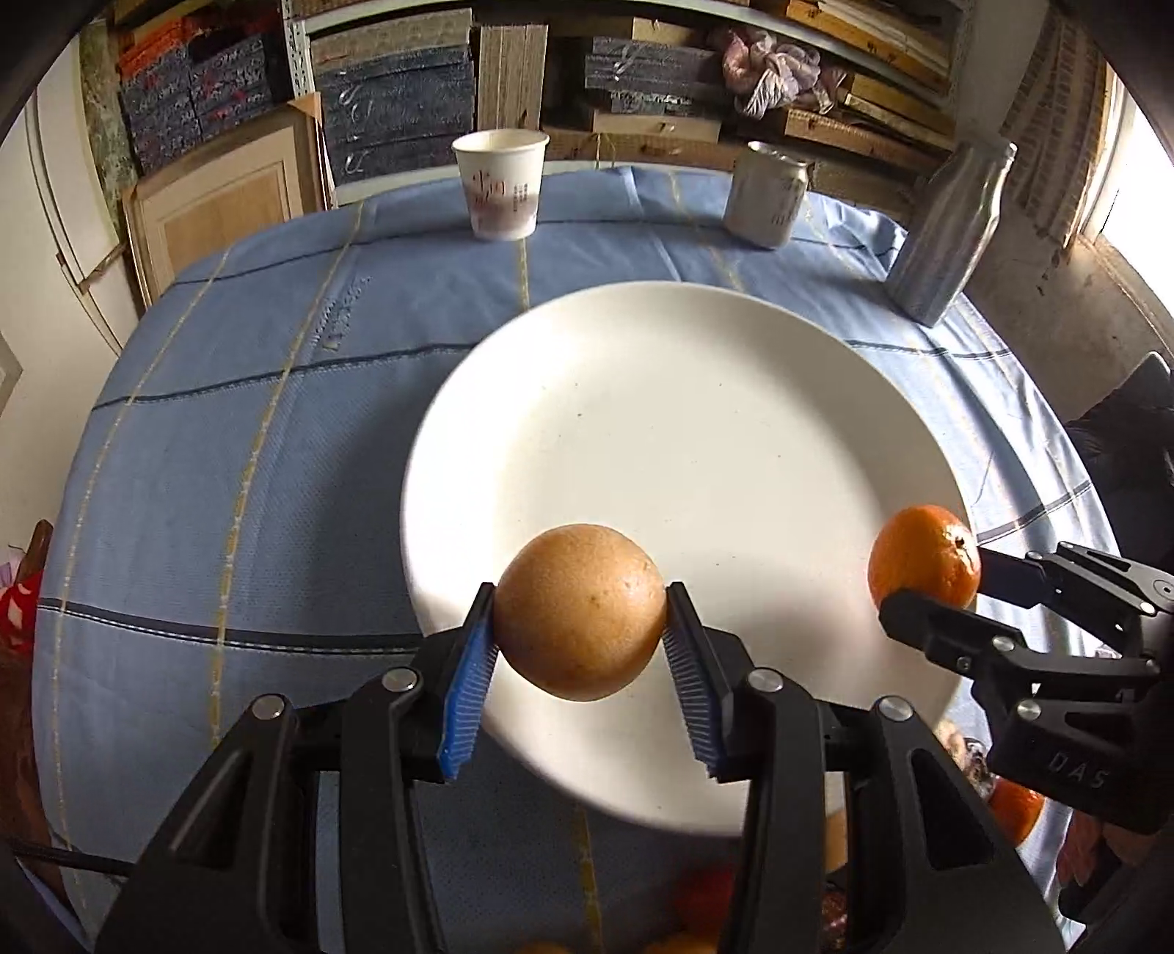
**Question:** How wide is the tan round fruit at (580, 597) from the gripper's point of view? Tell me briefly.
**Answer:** About 1.6 in.

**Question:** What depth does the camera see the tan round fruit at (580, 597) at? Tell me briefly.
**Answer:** Roughly 3.9 in.

